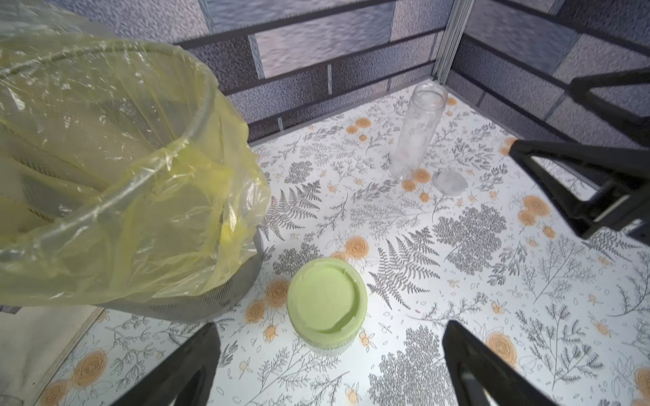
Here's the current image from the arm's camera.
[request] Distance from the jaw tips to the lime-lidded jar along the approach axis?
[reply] Looks like 3.7 in.
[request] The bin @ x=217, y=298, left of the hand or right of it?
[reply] Hmm, left.
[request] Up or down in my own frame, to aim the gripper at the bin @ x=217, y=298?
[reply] You'd move down.
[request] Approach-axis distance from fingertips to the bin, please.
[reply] Approx. 6.1 in.
